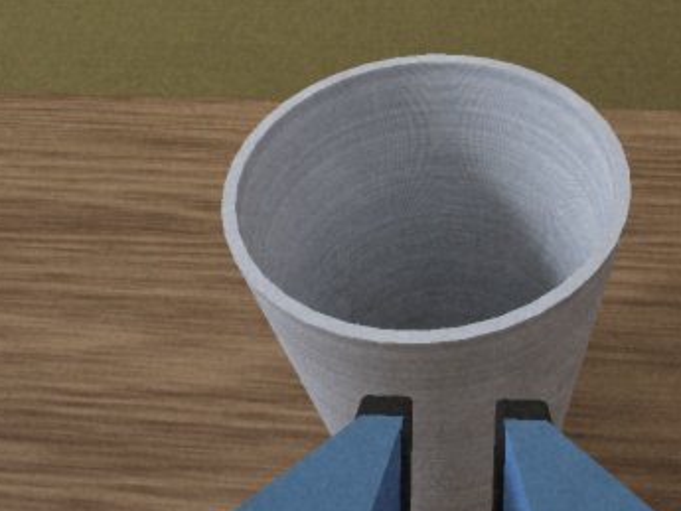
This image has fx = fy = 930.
Q: Still short of the cup located at [431, 245] after the jaws advance 8.6 cm straight ahead?
A: Yes
Q: What up/down adjustment of the end effector, in its own frame, centers it on the cup located at [431, 245]?
A: Up: 0.8 cm
Q: How far must you still advance to be level with the spot at pixel [435, 352]?
A: 4.2 cm
Q: If I wanted my jaws lined up with the cup located at [431, 245], how far would I slide sideways?
A: Left: 0.8 cm
